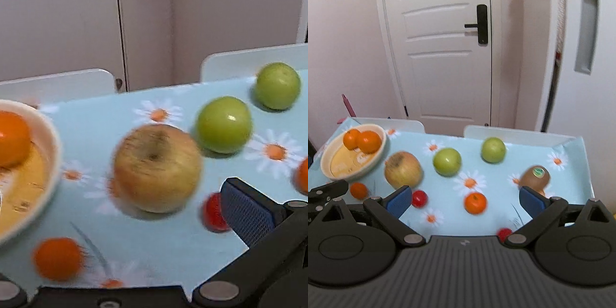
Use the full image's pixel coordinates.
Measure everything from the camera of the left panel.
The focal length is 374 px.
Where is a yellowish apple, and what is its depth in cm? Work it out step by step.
Location: (157, 168)
Edge pixels: (112, 160), (201, 177)
Apparent size = sqrt((201 - 112)**2 + (177 - 160)**2) = 91 px
Actual size ~ 7.2 cm
Distance = focal length * actual size / apparent size = 374 * 7.2 / 91 = 29.6 cm
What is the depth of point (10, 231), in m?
0.26
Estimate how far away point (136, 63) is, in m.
1.46
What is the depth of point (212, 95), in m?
0.42
